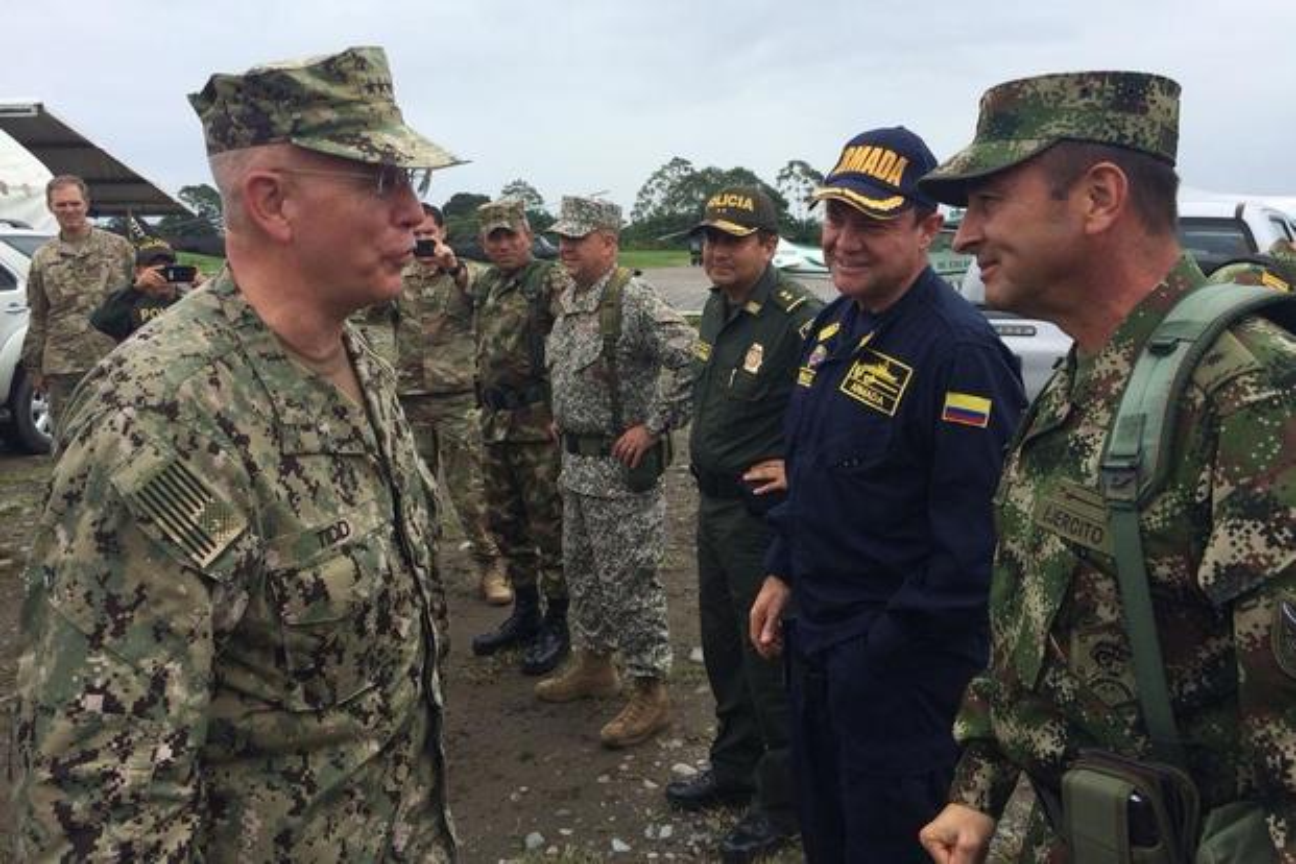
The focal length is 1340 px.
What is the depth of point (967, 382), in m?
2.48
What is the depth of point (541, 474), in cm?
422.4
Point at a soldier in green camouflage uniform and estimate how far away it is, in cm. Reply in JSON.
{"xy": [616, 466], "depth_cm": 369.2}
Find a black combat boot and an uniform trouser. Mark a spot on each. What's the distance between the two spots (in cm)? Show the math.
Black combat boot: pixel (549, 639), depth ≈ 420.3 cm
Uniform trouser: pixel (739, 662), depth ≈ 332.7 cm
Gap in the image plane ≈ 54.2 cm
Depth gap = 420.3 - 332.7 = 87.6 cm
Straight-line distance = sqrt(gap in the image plane^2 + depth gap^2) = sqrt(54.2^2 + 87.6^2) = 103.0 cm
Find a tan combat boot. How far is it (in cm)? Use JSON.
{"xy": [581, 679], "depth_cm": 390.8}
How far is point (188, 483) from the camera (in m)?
1.86
